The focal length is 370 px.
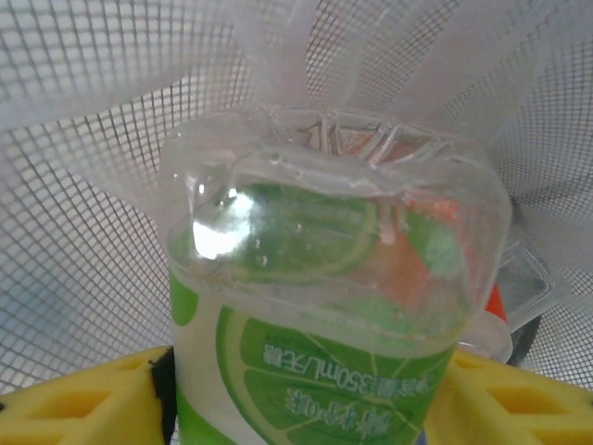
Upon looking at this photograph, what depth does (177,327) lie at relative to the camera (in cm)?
7.4

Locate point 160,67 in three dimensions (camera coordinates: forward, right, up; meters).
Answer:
(0.092, -0.035, 0.041)

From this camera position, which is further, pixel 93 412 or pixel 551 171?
pixel 551 171

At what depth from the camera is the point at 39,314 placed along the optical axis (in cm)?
9.5

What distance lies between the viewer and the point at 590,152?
174 mm

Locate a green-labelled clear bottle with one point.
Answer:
(325, 278)

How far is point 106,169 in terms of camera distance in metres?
0.099

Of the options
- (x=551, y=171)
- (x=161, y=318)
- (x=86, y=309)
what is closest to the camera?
(x=86, y=309)

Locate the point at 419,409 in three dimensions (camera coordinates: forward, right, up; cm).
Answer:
(6.9, 2.3, -3.5)

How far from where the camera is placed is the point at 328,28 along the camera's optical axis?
115 millimetres

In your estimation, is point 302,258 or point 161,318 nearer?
point 302,258

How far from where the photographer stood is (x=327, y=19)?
0.111 metres

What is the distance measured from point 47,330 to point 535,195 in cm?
26.6

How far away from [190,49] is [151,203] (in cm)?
5.1

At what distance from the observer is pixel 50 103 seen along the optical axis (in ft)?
0.246

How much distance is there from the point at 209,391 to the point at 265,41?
3.73 inches

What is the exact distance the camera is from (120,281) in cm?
12.0

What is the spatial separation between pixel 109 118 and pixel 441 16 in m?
0.109
